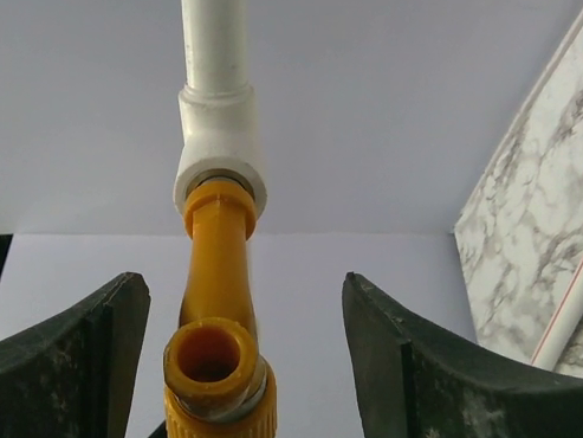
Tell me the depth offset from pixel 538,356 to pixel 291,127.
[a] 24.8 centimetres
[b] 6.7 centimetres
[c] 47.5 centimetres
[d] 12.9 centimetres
d
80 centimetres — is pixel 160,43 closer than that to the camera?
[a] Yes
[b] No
a
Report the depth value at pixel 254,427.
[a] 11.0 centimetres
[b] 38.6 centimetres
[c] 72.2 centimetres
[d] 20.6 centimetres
a
